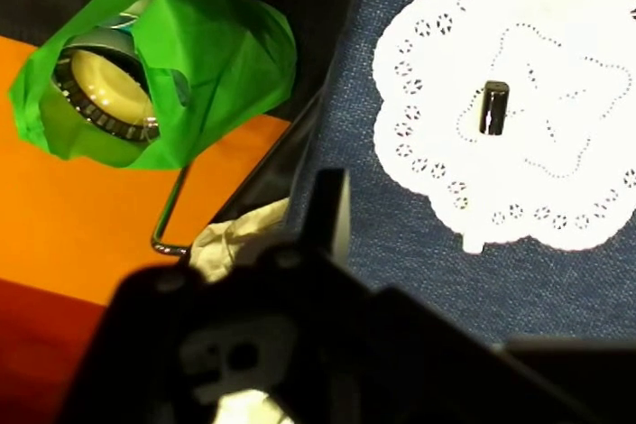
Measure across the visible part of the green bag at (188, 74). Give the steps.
Physical size ≈ 41.6 cm
Edge pixels: (18, 74), (294, 74)
Size in the image = 294 − 18 = 276 px
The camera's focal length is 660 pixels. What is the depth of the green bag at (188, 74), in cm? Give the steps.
Distance = focal length × physical size / size in the image = 660 × 41.6 / 276 = 99.5 cm
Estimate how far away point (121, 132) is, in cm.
111.1
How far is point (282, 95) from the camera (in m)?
1.178
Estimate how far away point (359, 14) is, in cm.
44.3
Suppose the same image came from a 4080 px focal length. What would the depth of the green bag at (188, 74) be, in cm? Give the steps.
Distance = focal length × physical size / size in the image = 4080 × 41.6 / 276 = 615.0 cm
